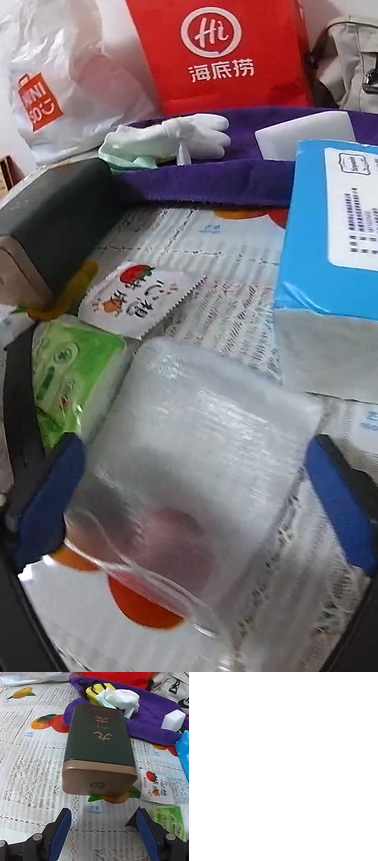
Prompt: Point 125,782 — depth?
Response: 14.8 cm

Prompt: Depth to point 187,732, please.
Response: 22.9 cm

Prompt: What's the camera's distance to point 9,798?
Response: 14.8 cm

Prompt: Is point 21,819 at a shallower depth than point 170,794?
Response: yes

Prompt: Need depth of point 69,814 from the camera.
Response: 11.2 cm

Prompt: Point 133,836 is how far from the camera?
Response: 15.2 cm

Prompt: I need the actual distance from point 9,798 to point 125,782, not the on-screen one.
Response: 15.1 cm

